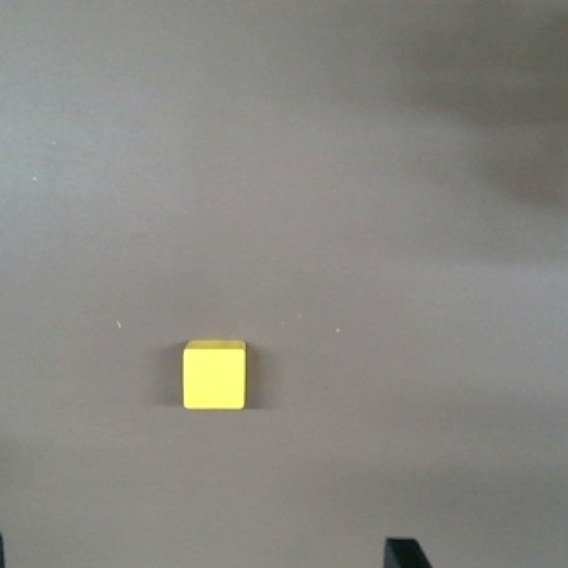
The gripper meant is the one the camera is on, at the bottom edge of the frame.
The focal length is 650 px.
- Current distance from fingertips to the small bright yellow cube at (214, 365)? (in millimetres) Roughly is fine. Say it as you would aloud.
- three hundred sixty-one millimetres
